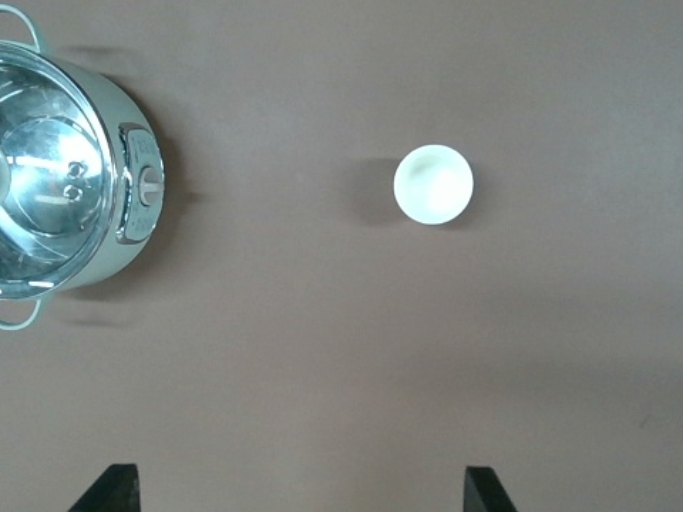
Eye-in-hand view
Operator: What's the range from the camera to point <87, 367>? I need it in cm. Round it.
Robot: 68 centimeters.
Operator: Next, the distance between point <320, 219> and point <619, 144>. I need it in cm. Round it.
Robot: 34 centimeters.
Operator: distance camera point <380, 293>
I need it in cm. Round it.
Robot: 64 centimeters.
